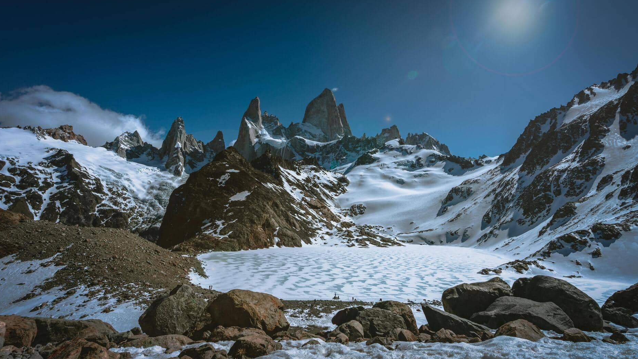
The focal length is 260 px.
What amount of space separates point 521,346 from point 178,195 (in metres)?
52.2

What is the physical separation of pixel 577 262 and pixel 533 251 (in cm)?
1780

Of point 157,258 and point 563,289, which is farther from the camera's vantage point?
point 157,258

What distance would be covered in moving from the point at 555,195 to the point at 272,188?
246ft

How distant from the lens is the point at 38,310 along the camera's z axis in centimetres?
1010

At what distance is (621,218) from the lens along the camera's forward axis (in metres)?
30.4

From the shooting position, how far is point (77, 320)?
7.69 m

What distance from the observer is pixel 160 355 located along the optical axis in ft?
21.6

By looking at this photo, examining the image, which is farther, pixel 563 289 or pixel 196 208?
pixel 196 208

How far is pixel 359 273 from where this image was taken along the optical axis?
22717 mm

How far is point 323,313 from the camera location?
11481mm

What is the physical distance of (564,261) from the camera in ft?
89.3

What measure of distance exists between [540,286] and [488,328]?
423 centimetres

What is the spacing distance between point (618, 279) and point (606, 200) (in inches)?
1215

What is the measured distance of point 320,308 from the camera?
12.2 metres

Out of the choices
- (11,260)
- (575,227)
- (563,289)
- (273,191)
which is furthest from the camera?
(273,191)

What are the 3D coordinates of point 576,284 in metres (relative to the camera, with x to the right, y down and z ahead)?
(20.88, 8.56, 20.76)

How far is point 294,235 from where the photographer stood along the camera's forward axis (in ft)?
158

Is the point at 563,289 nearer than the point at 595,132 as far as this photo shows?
Yes

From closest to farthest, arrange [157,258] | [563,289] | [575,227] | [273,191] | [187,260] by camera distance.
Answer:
[563,289]
[157,258]
[187,260]
[575,227]
[273,191]

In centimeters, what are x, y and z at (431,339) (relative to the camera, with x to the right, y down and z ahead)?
(345, 493, 791)

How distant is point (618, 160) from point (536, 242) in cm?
3755

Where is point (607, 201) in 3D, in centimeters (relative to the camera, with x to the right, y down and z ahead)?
(4711, 365, 4156)
